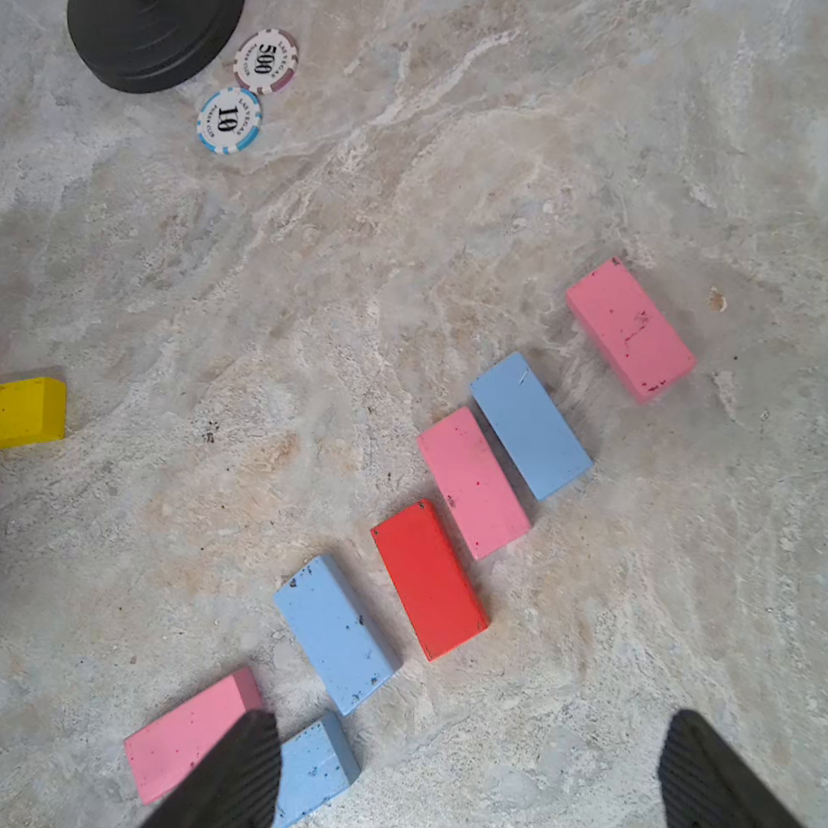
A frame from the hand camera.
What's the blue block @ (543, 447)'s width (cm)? 2.8 centimetres
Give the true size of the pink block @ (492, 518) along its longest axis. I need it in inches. 2.3 inches
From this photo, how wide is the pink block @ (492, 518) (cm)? 2.8 centimetres
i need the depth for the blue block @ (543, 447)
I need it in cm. 25.8 centimetres
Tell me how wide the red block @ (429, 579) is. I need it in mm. 30 millimetres
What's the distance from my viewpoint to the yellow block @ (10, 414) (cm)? 31.2 centimetres
